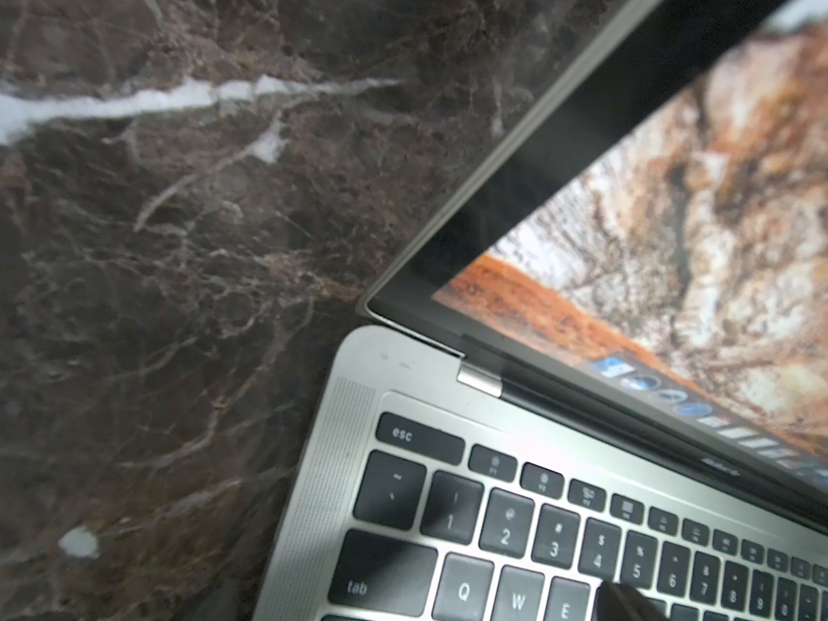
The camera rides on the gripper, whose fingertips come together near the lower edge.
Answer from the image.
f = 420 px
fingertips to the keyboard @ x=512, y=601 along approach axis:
1.5 centimeters
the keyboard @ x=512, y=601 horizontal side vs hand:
right
